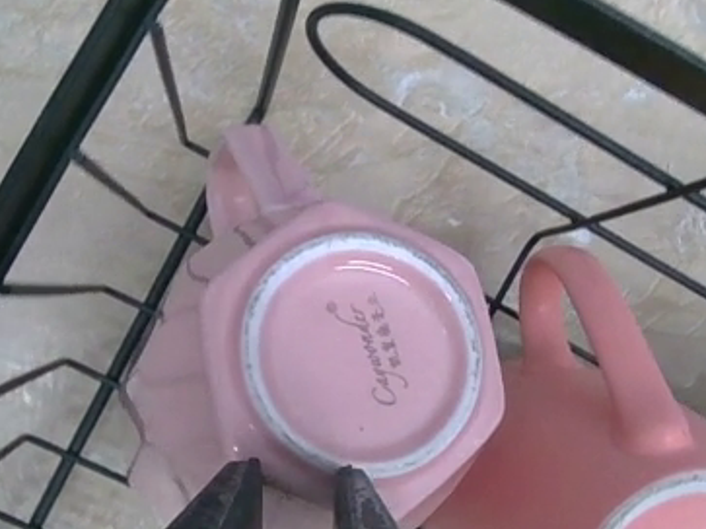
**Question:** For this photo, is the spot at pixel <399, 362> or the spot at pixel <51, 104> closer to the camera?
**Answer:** The spot at pixel <51, 104>

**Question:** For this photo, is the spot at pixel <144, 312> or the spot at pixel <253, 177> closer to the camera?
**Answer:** The spot at pixel <253, 177>

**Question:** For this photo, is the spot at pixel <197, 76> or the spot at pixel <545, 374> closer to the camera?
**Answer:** The spot at pixel <545, 374>

